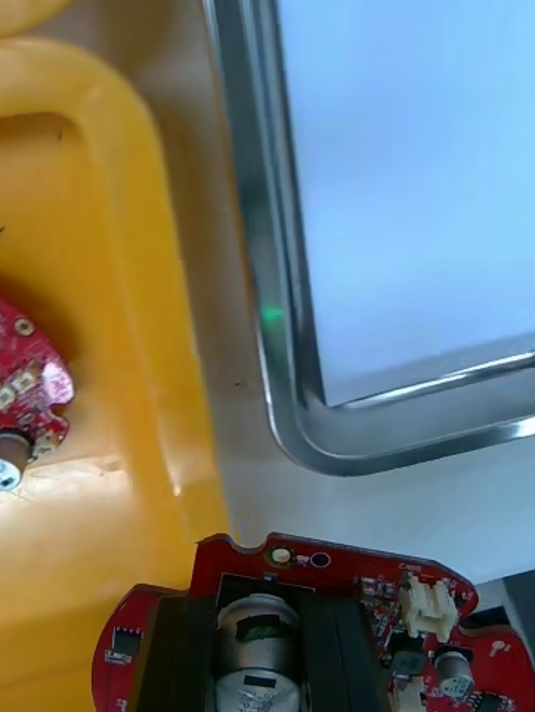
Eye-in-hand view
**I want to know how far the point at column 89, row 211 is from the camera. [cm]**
Somewhere near 19.9 cm.

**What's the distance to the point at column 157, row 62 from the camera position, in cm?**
I'd say 18.2 cm.

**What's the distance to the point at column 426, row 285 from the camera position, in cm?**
23.6 cm from the camera.

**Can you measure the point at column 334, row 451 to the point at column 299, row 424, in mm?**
About 23 mm, straight-line.

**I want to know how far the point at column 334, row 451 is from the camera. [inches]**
Depth: 9.2 in.

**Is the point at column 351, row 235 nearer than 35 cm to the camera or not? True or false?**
true

